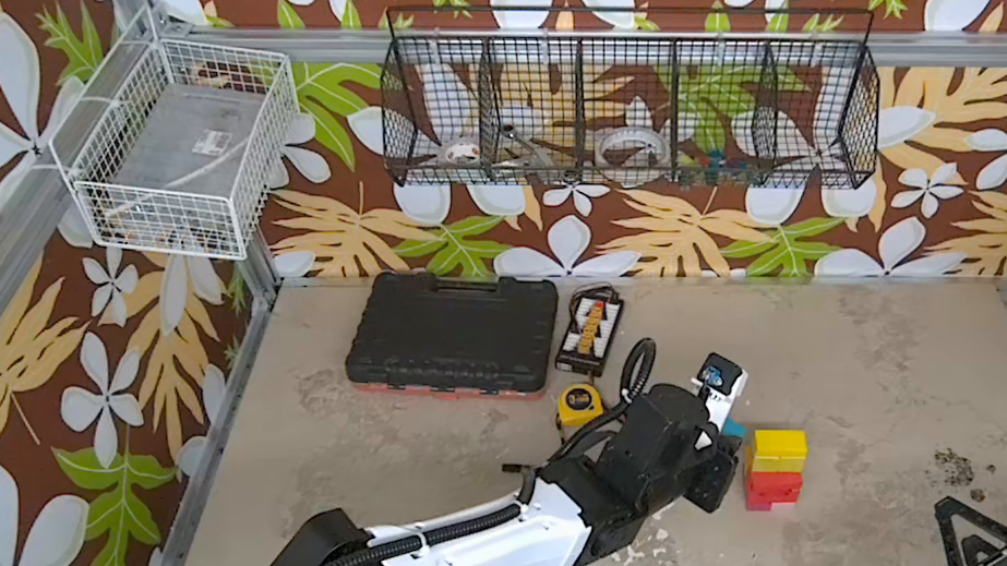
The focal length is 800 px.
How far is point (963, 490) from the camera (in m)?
1.007
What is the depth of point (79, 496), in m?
0.824
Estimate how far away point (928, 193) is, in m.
1.146
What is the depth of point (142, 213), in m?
0.789
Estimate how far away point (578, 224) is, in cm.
118.8
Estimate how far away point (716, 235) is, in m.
1.201
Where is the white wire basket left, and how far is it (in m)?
(176, 145), 0.869 m
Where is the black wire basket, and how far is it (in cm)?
(552, 95), 100.6 cm
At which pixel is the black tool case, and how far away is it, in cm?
(429, 335), 110.5 cm
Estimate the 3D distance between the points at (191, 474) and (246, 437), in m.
0.081
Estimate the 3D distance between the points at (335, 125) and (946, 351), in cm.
90.7
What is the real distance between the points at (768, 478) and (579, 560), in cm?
39.0
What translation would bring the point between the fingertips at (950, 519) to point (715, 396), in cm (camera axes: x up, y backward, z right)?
10.1, -7.6, -18.8
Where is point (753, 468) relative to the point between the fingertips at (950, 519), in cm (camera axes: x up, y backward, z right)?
0.7, -27.2, -11.7
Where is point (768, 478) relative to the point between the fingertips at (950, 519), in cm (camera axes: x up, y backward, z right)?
-0.5, -28.1, -9.7
